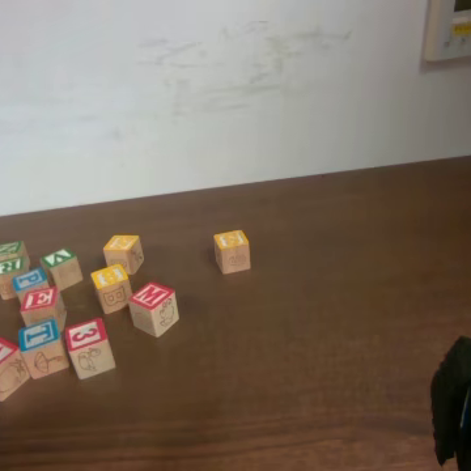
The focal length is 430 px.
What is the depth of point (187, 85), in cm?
55.9
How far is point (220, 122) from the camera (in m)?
0.586
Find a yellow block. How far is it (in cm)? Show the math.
Position in the image: (107, 276)
Endpoints: (94, 281), (124, 271)
Size in pixels = sqrt((124 - 94)^2 + (281 - 271)^2) = 32 px
True size: about 2.9 cm
Distance from the camera = focal length * true size / size in pixels = 430 * 2.9 / 32 = 39.0 cm
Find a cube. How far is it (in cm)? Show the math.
Position in the image: (43, 351)
Endpoints: (34, 324), (50, 373)
Size in pixels = sqrt((50 - 34)^2 + (373 - 324)^2) = 52 px
True size: about 4.1 cm
Distance from the camera = focal length * true size / size in pixels = 430 * 4.1 / 52 = 33.9 cm
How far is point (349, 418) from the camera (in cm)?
27.5
